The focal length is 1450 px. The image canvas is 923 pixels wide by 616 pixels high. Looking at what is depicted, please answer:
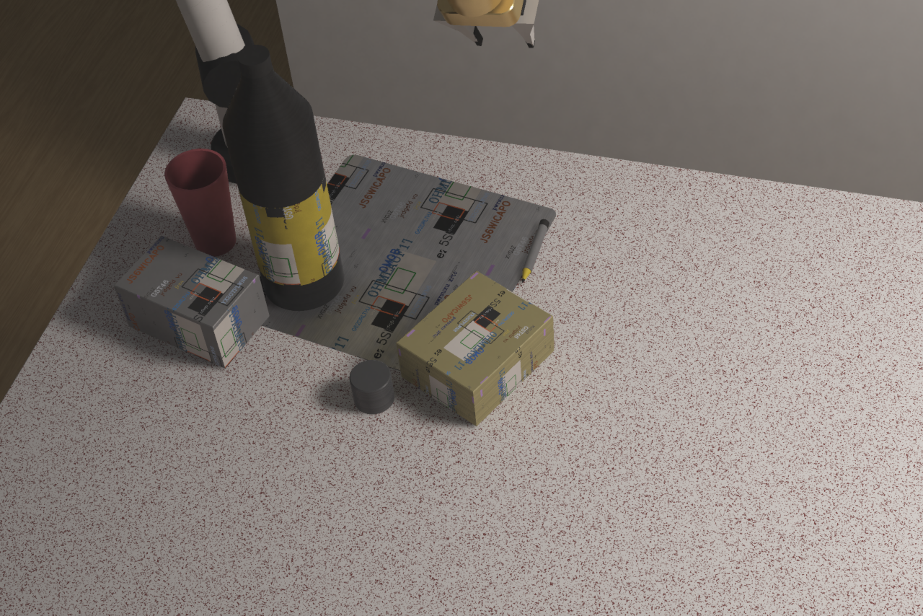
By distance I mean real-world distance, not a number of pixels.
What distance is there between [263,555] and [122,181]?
5.470ft

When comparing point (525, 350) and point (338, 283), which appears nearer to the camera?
point (525, 350)

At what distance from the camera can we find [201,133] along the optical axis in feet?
5.730

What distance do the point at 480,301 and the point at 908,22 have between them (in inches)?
27.98

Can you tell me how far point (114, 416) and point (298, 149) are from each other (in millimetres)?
338

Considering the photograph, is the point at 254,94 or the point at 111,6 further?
the point at 111,6

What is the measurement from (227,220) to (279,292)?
0.112m

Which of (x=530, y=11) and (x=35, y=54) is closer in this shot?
(x=530, y=11)

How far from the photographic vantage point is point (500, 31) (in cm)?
197.7

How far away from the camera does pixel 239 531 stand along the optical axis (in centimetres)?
137.0

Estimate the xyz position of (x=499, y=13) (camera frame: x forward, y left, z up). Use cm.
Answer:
(155.2, -4.0, 31.5)

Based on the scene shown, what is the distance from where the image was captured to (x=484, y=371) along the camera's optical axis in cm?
140.4

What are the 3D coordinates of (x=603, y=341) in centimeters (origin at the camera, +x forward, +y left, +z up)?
(149.2, -14.6, -3.4)

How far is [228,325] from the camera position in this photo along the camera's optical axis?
1477 mm

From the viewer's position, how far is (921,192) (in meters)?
1.983

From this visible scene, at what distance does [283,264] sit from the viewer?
1.492 metres

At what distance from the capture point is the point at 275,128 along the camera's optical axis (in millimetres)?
1366
